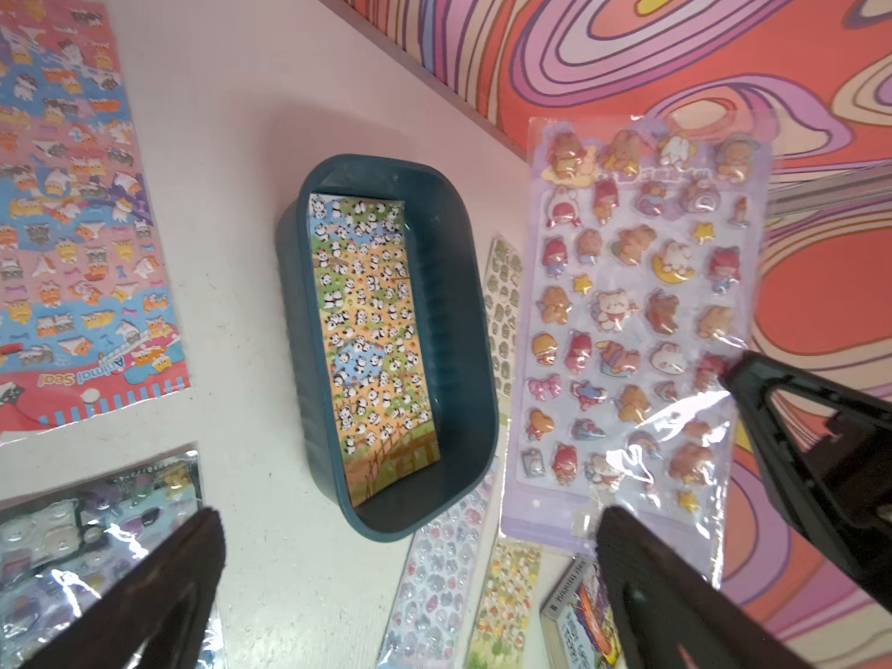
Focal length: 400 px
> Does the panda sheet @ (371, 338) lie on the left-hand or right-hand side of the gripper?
left
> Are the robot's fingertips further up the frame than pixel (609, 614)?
yes
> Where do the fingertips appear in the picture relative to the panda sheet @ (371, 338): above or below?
below
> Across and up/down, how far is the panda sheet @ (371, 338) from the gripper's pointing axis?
left 0.030 metres; down 0.087 metres
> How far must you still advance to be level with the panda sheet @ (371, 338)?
0.229 metres
